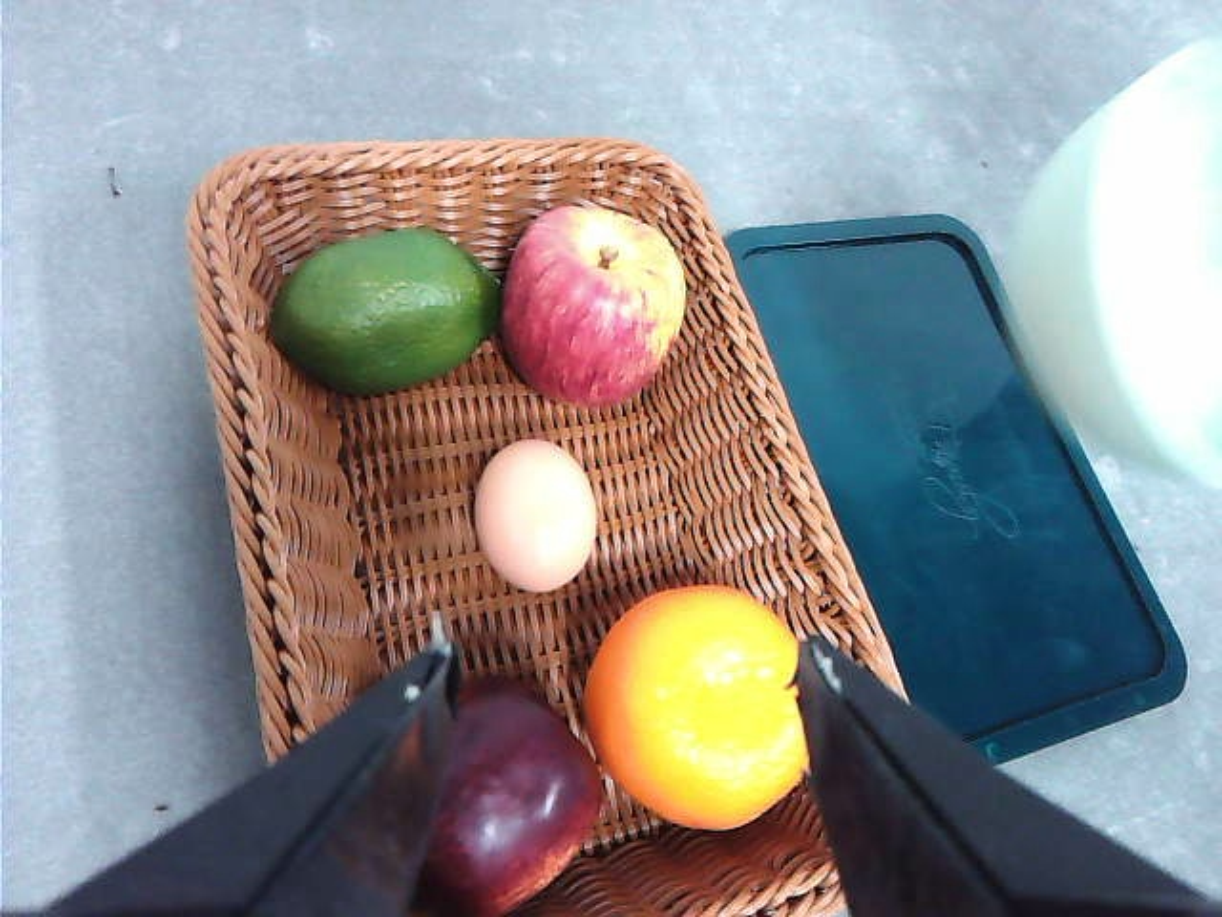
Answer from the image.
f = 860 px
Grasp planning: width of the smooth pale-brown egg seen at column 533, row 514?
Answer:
4.3cm
